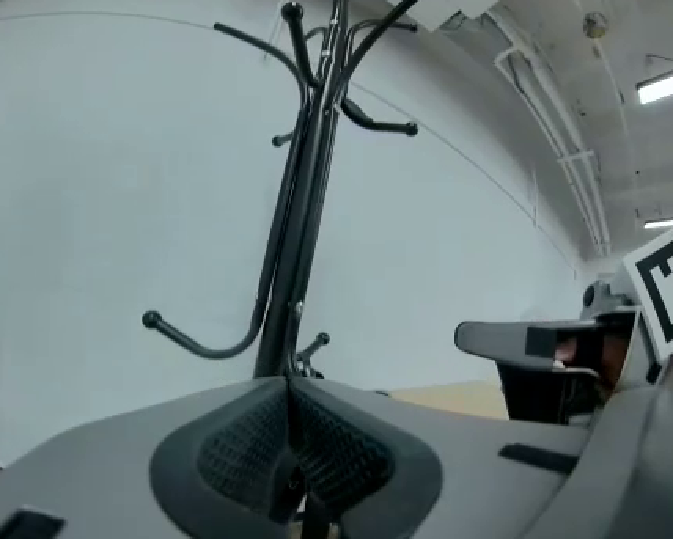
**Question:** i need the depth for the coat rack at (313, 176)
Give it in m. Leave out the unit.
**Answer:** 0.25

**Question:** i need the depth for point (153, 62)
Give it in m. Leave out the unit.
**Answer:** 0.58

**Question:** i need the depth for point (258, 330)
Give it in m. Leave out the unit.
**Answer:** 0.24

**Question:** i need the depth for point (458, 355)
Give it in m. Leave out the unit.
**Answer:** 1.47

**Question:** i need the depth for point (297, 211)
Give it in m. Leave out the unit.
**Answer:** 0.25

